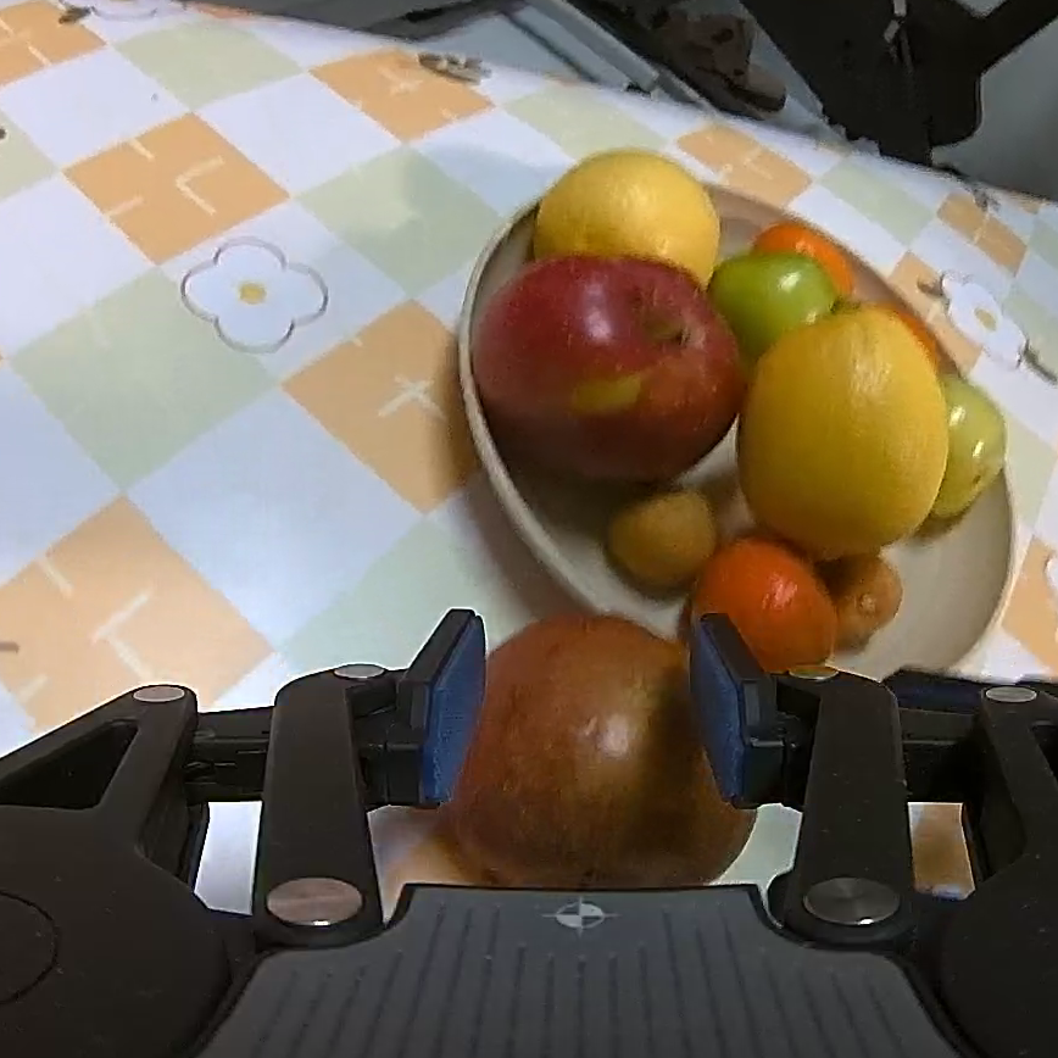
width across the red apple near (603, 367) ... 67 millimetres
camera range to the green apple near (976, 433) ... 272 millimetres
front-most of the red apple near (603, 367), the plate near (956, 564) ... the red apple
